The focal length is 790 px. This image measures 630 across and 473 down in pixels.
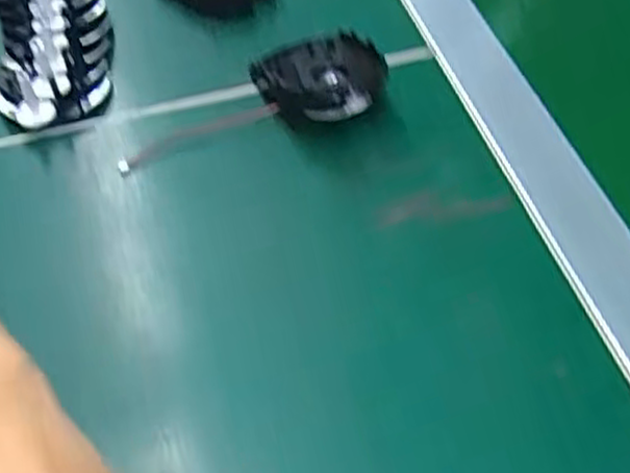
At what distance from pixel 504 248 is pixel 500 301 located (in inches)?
0.99

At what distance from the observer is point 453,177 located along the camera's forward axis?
38.7 centimetres

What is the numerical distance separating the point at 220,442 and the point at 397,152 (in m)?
0.164

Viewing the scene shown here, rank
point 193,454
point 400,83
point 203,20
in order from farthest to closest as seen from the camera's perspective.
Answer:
point 203,20 > point 400,83 > point 193,454

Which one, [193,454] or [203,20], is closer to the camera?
[193,454]

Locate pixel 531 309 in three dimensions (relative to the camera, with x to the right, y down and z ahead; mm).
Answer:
(100, 34, 379)

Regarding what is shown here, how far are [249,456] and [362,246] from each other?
0.113 meters

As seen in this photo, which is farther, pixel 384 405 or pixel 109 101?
pixel 109 101

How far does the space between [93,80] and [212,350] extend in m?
0.169

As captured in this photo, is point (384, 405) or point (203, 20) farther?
point (203, 20)

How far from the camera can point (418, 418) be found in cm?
38.3

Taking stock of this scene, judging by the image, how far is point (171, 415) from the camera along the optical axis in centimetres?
36.5

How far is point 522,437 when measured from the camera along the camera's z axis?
376 millimetres

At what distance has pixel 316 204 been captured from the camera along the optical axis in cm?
38.8

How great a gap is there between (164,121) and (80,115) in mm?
45

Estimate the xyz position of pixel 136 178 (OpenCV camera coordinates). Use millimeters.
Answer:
(-90, -29, 393)

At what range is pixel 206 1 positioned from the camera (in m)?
0.467

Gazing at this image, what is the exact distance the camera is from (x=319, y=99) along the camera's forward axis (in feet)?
1.291

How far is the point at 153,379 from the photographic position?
361 mm

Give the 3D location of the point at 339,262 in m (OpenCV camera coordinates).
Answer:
(0.011, 0.012, 0.384)

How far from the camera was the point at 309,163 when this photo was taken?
0.395 m

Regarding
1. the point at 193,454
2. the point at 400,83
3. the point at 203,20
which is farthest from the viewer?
the point at 203,20

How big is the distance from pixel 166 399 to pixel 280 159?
130 mm
